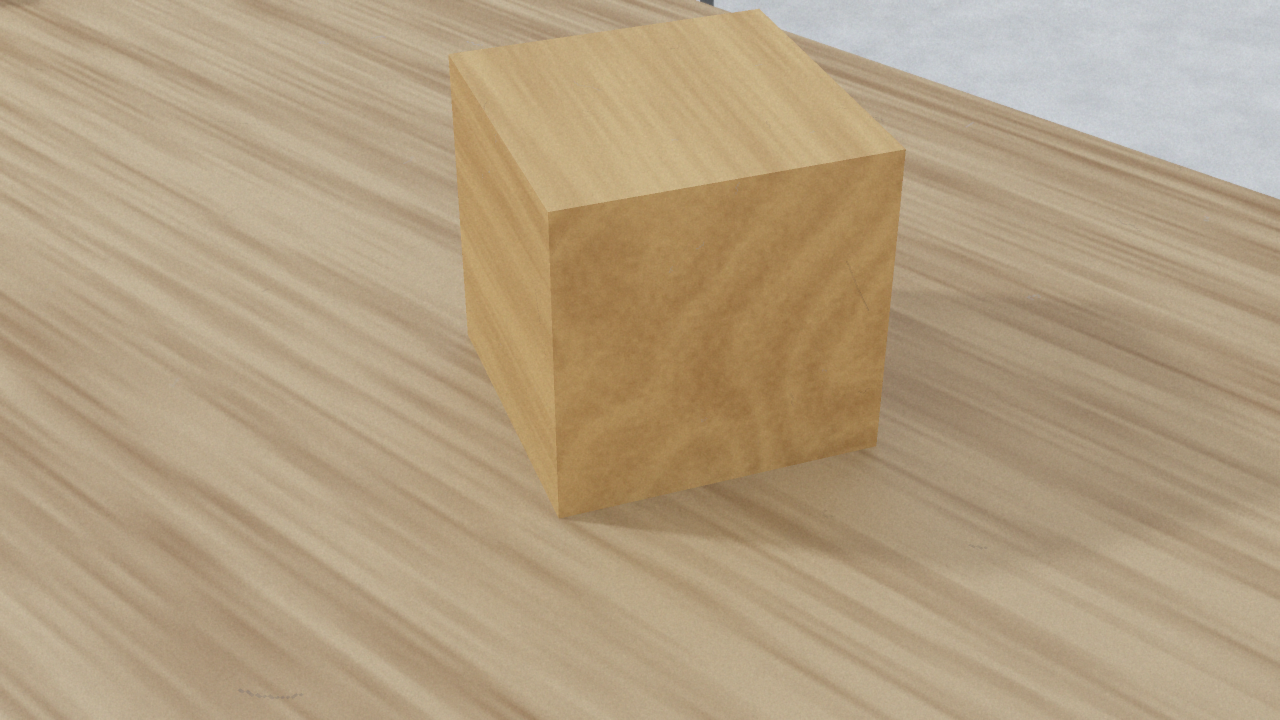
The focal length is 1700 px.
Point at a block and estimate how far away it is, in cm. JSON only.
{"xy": [674, 253], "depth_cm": 26.6}
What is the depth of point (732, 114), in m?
0.281
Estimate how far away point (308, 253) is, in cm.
36.0
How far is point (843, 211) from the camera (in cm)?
27.3
